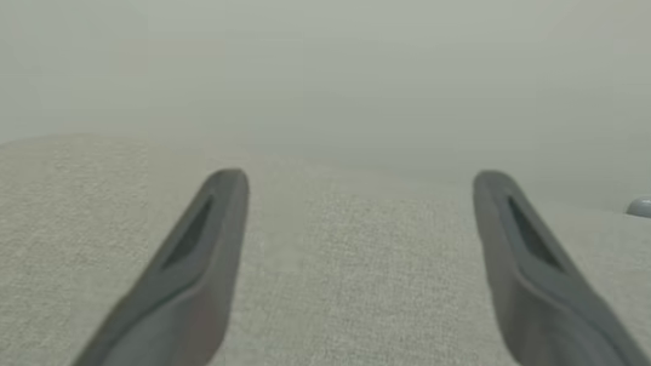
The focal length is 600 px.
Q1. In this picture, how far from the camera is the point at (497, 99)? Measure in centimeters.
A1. 69.4 centimeters

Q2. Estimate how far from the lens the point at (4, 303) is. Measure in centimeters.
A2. 30.5 centimeters

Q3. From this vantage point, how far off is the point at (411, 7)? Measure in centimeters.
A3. 66.9 centimeters

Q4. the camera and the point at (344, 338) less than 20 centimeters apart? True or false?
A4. false

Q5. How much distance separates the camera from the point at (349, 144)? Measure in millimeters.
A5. 772 millimeters

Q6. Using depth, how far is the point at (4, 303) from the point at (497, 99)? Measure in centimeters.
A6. 55.6 centimeters

